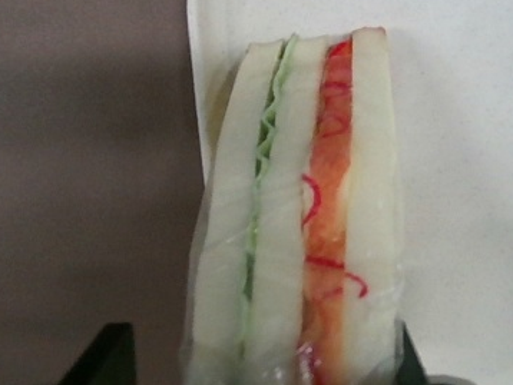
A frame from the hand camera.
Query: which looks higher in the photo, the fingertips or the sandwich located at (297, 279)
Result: the sandwich located at (297, 279)
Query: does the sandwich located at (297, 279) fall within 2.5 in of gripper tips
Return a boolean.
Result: true
